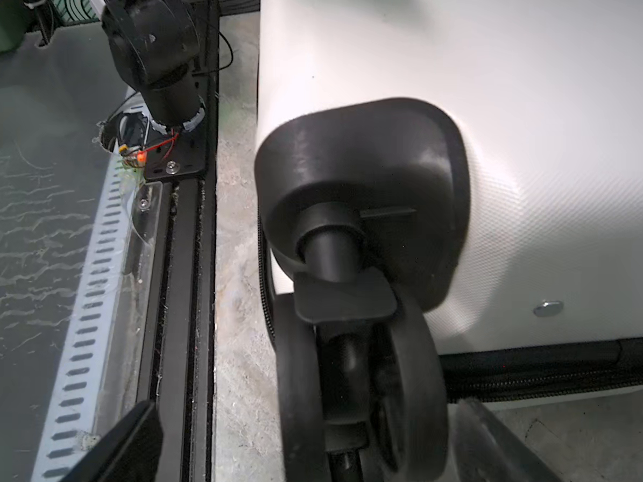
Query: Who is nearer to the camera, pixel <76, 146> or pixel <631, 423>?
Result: pixel <631, 423>
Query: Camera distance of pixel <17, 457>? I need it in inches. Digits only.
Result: 10.2
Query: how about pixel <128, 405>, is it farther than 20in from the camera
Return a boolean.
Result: False
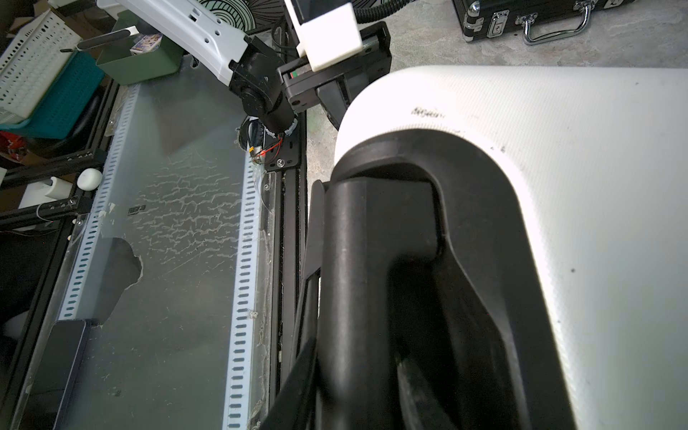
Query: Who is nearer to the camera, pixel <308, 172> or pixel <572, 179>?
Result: pixel <572, 179>
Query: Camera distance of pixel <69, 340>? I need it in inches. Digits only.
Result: 16.5
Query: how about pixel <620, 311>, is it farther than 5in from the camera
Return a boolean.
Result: False
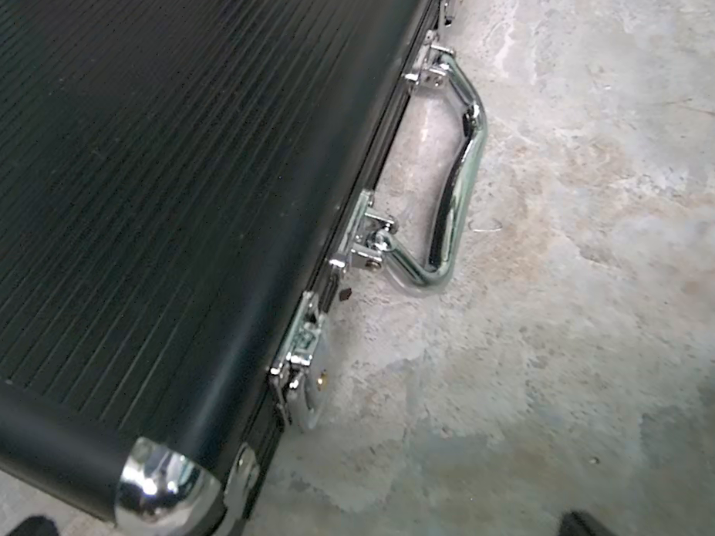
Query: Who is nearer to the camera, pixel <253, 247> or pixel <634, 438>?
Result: pixel <253, 247>
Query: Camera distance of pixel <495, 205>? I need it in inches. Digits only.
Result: 8.4
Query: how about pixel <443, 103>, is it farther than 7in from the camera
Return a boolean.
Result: True
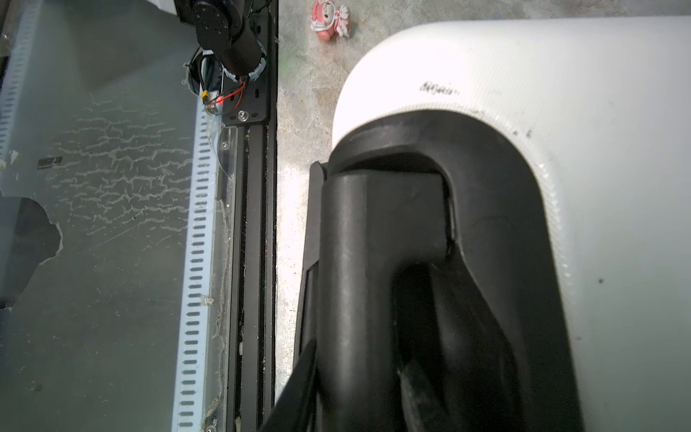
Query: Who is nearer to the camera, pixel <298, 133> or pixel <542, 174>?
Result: pixel <542, 174>
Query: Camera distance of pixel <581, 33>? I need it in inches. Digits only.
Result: 3.4
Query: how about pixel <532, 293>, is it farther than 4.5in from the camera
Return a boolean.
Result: False
